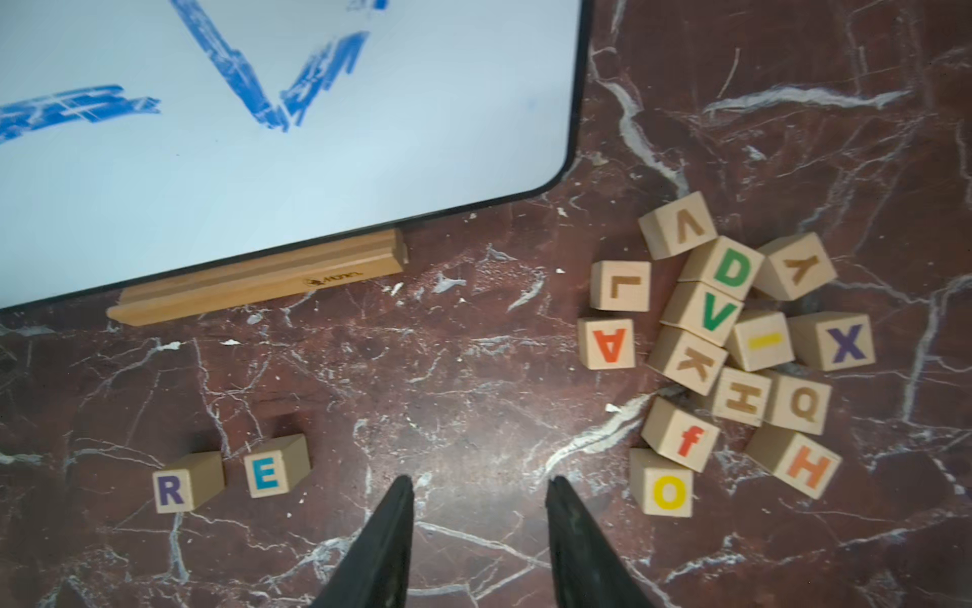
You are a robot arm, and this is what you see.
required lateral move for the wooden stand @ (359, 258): left
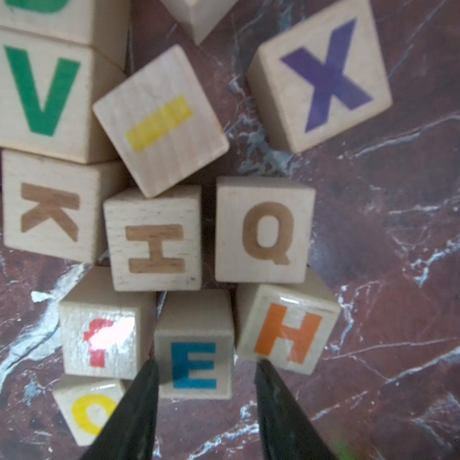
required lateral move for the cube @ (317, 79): right
